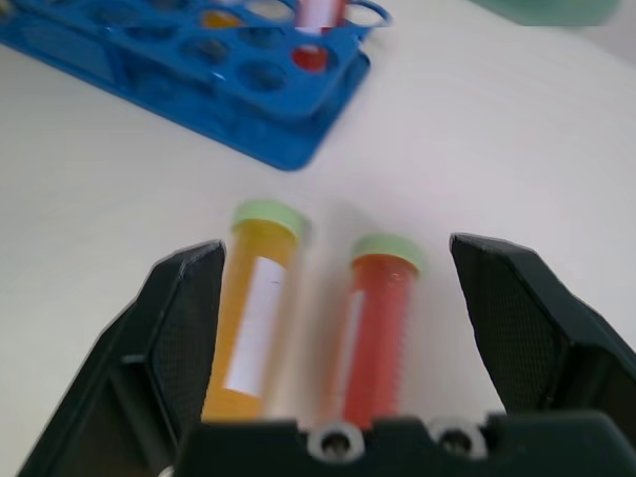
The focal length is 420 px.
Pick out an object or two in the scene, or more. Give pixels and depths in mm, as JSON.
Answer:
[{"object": "red tube", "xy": [379, 321], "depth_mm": 180}, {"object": "yellow tube", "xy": [250, 321], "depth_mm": 174}]

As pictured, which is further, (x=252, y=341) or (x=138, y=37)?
(x=138, y=37)

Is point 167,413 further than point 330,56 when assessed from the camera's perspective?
No

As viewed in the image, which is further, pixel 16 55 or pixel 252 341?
pixel 16 55

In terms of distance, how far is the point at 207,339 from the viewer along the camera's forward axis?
0.09 metres

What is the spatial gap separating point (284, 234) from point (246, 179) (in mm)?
59

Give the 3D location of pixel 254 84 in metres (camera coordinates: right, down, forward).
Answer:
(-0.034, -0.082, 0.221)

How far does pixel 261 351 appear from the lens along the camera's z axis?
0.17 meters

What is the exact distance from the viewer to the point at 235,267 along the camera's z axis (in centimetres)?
18.7

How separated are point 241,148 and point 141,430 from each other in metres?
0.20

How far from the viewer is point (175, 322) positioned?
6.9 centimetres

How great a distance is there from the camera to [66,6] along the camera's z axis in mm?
229

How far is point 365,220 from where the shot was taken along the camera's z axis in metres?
0.23

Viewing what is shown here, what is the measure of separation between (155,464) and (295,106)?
18.5cm

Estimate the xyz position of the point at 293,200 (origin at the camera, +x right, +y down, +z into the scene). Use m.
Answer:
(-0.014, -0.021, 0.236)

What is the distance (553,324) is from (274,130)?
0.706ft

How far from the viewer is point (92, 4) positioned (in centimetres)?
23.6

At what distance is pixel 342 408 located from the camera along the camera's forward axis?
16.4 cm
